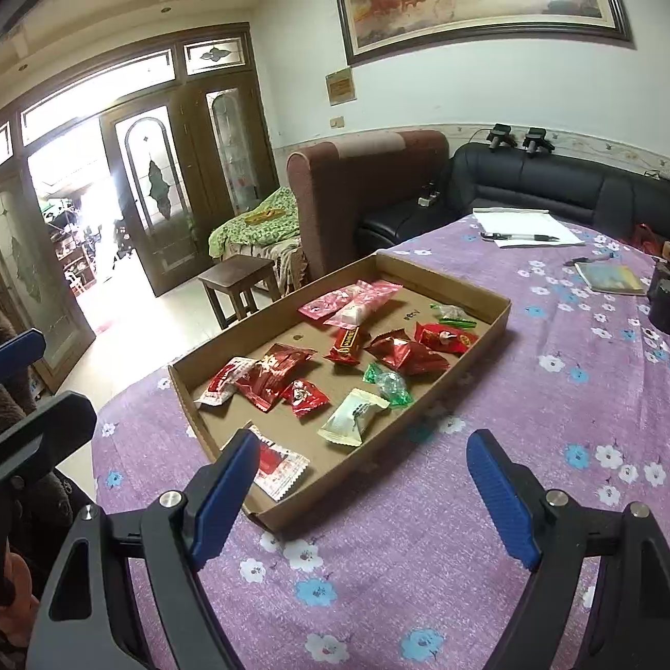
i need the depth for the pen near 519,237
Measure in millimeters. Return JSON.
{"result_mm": 505}
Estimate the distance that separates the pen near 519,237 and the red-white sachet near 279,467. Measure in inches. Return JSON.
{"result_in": 21}
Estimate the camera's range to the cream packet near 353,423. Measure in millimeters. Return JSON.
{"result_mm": 227}
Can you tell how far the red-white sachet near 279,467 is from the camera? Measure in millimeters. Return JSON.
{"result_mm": 215}
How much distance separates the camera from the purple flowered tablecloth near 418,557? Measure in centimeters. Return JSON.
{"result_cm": 16}
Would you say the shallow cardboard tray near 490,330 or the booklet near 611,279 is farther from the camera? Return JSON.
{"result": "booklet"}
